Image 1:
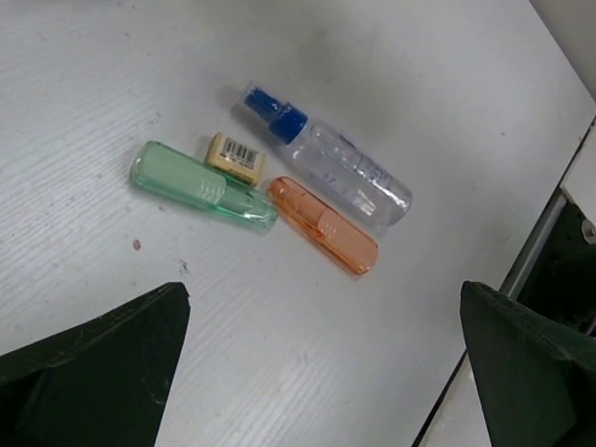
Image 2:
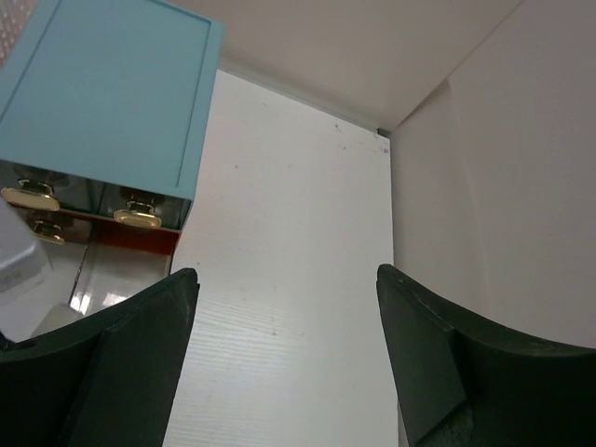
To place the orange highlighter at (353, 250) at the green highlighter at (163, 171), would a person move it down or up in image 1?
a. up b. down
a
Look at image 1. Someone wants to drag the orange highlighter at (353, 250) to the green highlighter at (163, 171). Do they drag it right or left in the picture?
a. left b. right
a
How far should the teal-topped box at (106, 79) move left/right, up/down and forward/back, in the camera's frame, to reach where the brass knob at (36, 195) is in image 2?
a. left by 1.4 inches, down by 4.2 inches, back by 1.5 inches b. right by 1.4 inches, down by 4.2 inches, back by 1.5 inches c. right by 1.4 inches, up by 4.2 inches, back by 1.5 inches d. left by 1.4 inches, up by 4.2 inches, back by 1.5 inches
a
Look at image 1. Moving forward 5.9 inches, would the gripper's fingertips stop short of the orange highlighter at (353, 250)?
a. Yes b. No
b
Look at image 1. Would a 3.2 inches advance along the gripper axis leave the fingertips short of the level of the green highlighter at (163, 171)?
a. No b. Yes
b
